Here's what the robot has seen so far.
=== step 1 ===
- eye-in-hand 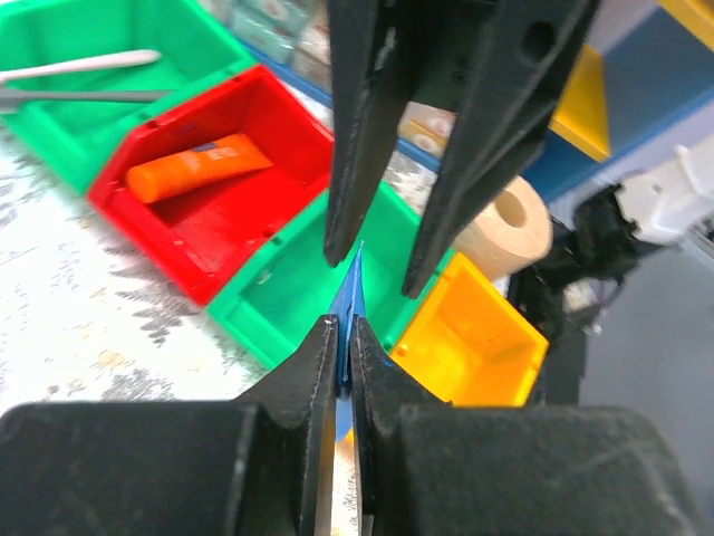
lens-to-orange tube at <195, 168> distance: 0.347 meters.
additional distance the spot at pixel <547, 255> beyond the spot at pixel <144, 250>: 0.205 meters.
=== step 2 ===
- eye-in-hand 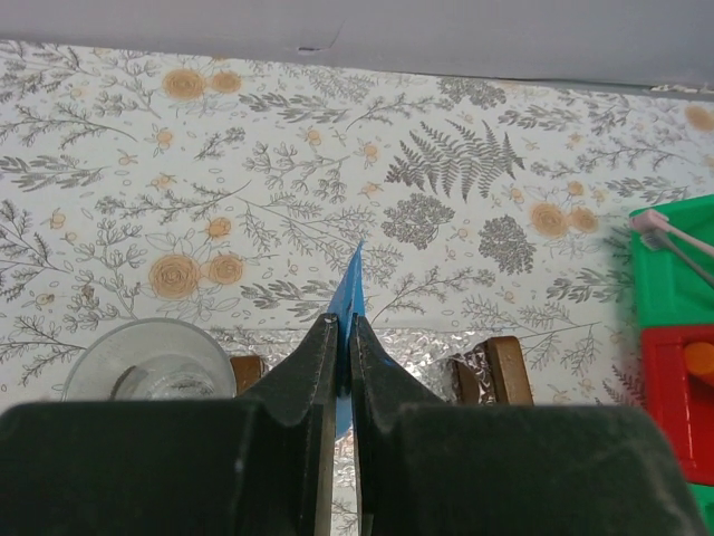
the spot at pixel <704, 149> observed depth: 0.520 meters.
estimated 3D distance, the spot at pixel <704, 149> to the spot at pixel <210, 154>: 0.569 meters.
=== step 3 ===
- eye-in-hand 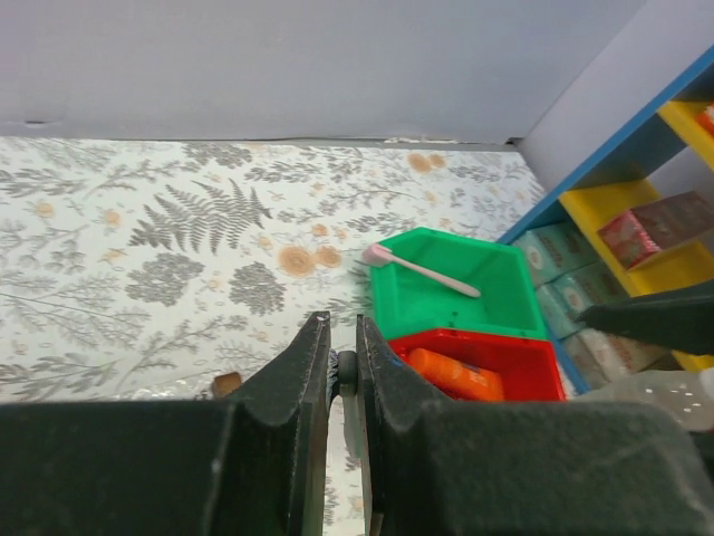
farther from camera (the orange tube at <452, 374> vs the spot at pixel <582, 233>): The spot at pixel <582, 233>.
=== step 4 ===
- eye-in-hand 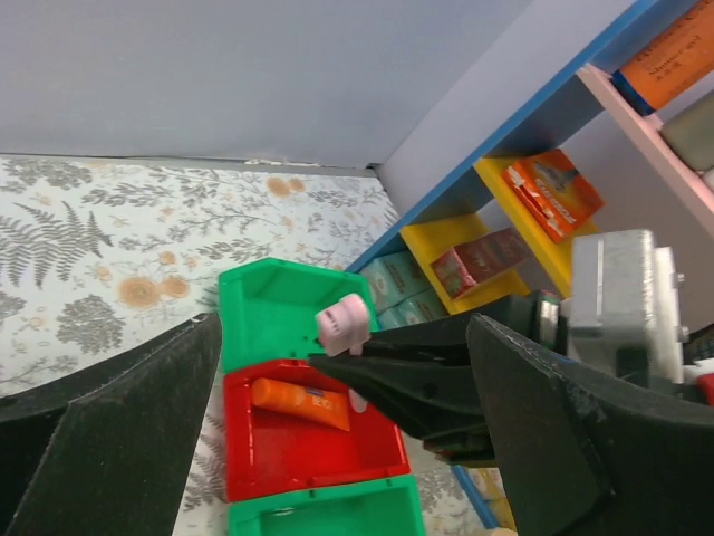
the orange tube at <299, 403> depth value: 0.457 meters.
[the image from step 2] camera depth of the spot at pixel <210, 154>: 0.403 meters.
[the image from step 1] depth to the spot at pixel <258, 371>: 0.355 meters.
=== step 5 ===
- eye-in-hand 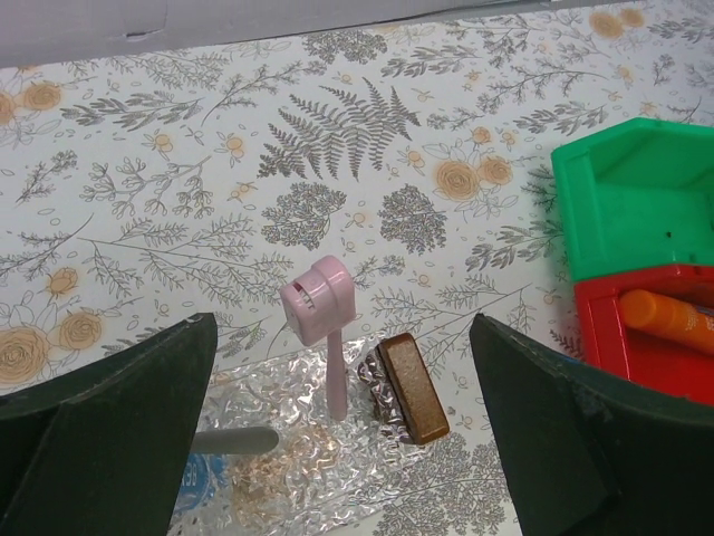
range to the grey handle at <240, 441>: 0.225 meters.
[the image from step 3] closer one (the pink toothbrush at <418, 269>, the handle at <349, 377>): The handle.
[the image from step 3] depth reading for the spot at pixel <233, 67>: 0.495 meters.
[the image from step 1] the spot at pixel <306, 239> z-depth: 0.419 meters.
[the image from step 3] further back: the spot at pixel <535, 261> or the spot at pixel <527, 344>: The spot at pixel <535, 261>.
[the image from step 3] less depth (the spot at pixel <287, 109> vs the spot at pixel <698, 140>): The spot at pixel <698, 140>.
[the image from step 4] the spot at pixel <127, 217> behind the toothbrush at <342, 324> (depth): 0.321 meters.
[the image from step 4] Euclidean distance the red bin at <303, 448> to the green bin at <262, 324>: 0.151 meters.
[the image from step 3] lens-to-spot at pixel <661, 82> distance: 0.638 meters.
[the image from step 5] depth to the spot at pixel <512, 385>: 0.114 meters.
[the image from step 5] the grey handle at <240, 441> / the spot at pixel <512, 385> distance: 0.159 meters.
